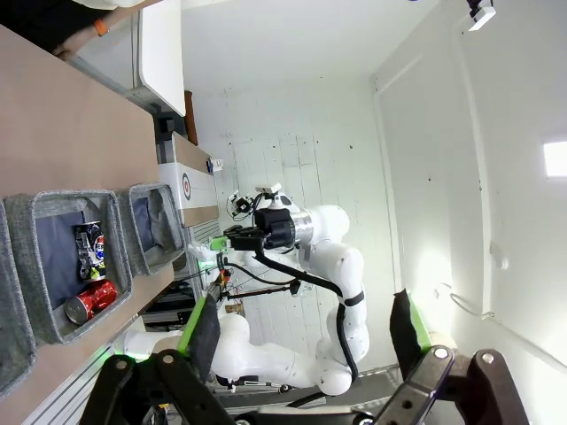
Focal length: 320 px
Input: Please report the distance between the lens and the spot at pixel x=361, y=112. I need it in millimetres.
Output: 3465 millimetres
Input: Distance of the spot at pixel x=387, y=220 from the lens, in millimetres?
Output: 3585 millimetres
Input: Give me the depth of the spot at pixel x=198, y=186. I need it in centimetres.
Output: 232.9 centimetres
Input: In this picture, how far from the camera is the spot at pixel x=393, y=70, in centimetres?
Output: 282.9 centimetres
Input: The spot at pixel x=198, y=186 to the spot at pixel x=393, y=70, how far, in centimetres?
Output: 216.5 centimetres
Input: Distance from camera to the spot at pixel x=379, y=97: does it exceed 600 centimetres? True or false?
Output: false
